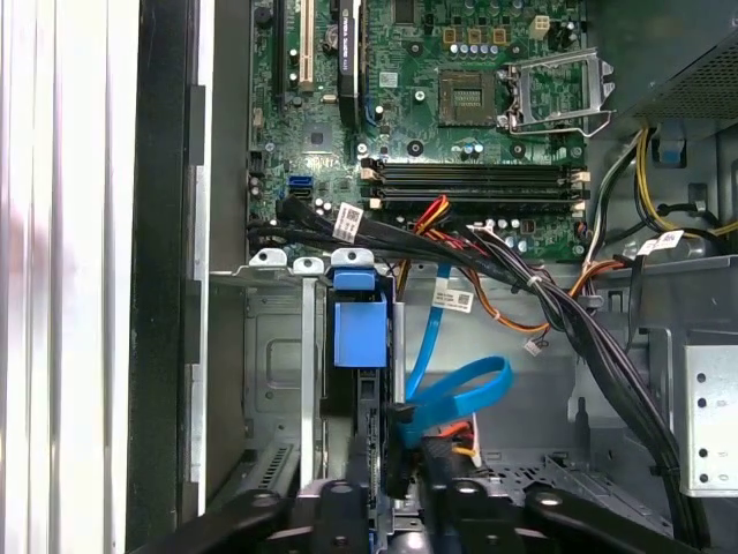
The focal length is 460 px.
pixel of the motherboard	x=461, y=104
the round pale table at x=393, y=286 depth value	Not in view.
